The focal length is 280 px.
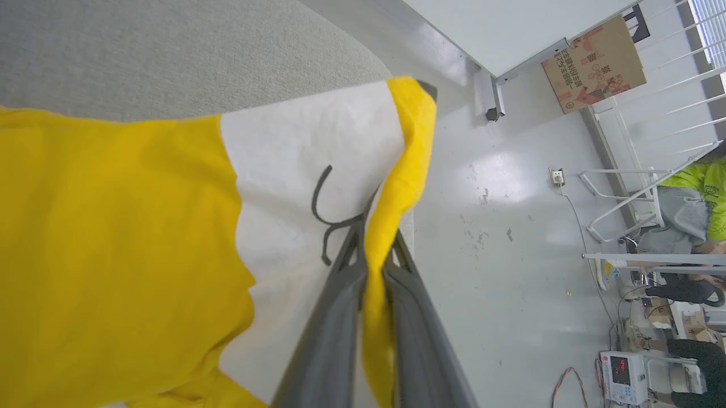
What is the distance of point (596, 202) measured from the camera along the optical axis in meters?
1.82

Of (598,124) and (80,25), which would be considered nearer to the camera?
(80,25)

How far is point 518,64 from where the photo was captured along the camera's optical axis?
3.787ft

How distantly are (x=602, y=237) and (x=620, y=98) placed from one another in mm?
1203

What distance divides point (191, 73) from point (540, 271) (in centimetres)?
136.6

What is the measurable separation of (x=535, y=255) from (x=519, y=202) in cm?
23.8

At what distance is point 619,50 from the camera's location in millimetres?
1587

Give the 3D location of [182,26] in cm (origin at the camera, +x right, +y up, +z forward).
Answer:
(-13.3, 13.1, 20.1)

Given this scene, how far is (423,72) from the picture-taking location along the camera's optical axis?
103.4 cm

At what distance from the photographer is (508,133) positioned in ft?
4.33

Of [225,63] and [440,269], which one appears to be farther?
[440,269]

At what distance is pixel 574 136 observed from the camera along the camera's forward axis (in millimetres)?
1897

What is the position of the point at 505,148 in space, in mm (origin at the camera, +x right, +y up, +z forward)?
(637, 247, 1262)

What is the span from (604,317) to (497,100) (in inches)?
51.35

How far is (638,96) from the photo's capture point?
2.03 meters

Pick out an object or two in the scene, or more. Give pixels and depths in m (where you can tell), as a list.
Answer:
- garment [114,238]
- pale floor [510,254]: 1.078 m
- cardboard box [593,63]: 1.699 m

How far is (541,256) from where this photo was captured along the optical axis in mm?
1216

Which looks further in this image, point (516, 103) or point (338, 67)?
point (516, 103)
